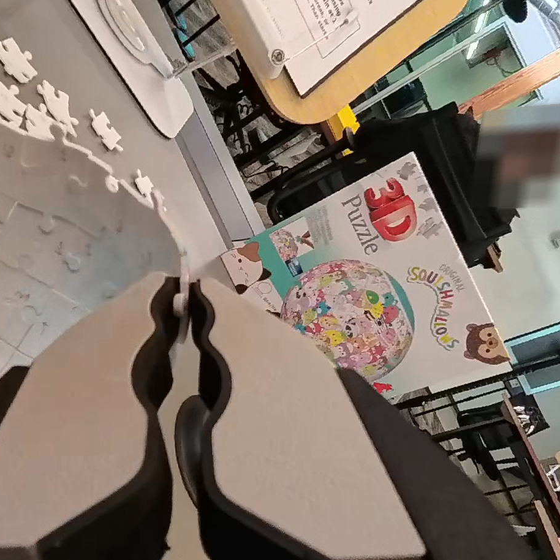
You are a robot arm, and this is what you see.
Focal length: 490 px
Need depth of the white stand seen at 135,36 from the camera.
Approximately 20.3 inches.

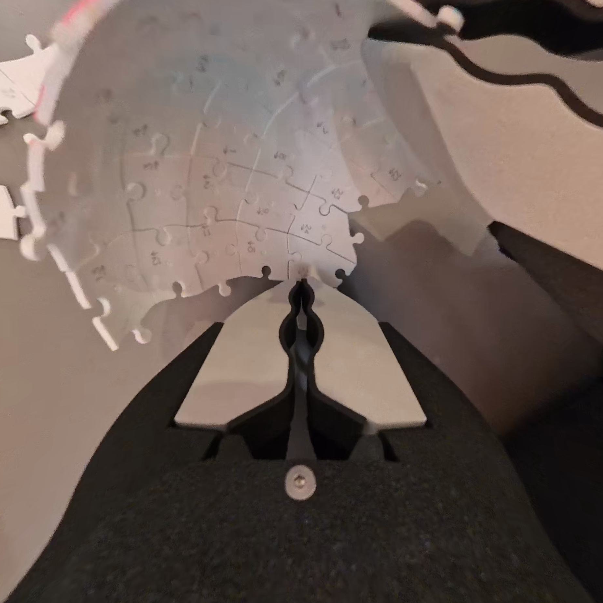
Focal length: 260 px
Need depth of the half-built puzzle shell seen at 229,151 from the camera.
Approximately 4.0 inches.

